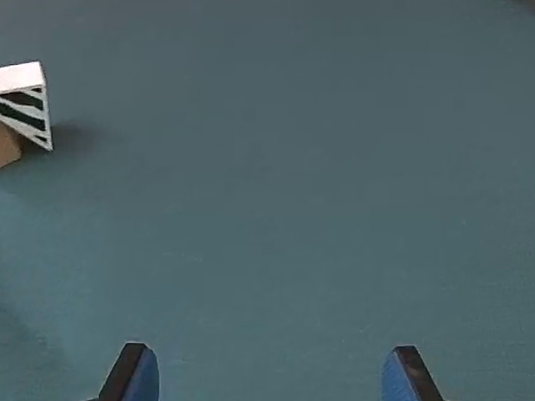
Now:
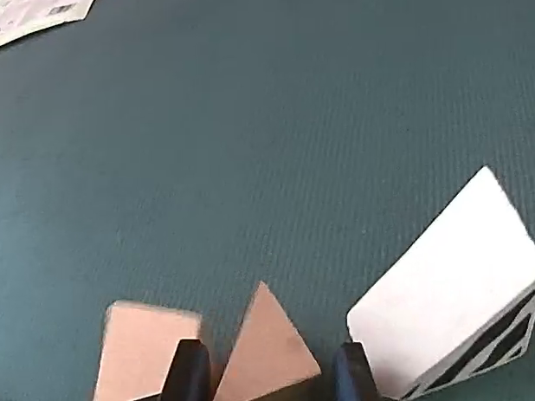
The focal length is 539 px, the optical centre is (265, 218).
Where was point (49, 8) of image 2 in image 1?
out of view
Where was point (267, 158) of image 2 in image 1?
hidden
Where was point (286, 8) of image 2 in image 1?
[74, 16]
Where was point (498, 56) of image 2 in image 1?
[171, 28]
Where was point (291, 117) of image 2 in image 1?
[58, 61]
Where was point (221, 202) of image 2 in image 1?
hidden
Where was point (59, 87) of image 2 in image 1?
out of view
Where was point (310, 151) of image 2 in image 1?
[62, 73]
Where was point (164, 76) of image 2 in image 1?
out of view
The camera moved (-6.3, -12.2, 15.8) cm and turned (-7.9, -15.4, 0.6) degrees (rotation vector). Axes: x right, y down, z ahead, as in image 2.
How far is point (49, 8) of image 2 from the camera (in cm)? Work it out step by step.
Match in image 1: out of view, so can't triangulate
Depth by eye ≈ 36.4 cm
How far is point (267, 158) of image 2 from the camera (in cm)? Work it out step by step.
Match in image 1: hidden, so can't triangulate
Depth by eye ≈ 19.4 cm
